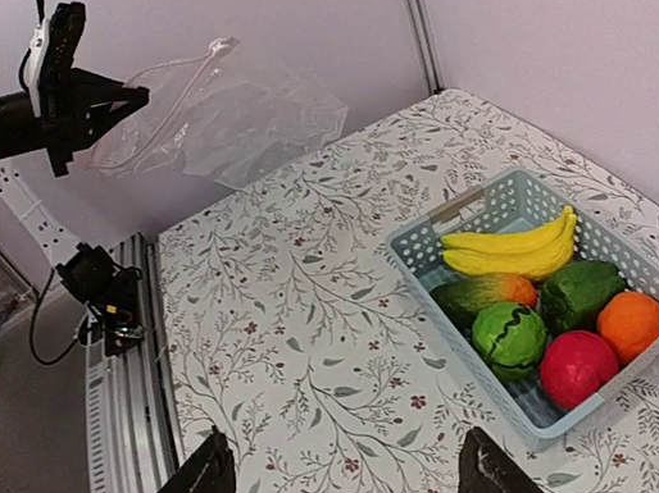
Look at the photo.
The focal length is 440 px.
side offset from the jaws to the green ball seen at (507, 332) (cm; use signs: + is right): 15.1
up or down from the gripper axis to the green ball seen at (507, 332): down
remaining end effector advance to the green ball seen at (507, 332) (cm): 23.0
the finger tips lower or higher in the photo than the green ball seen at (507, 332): lower
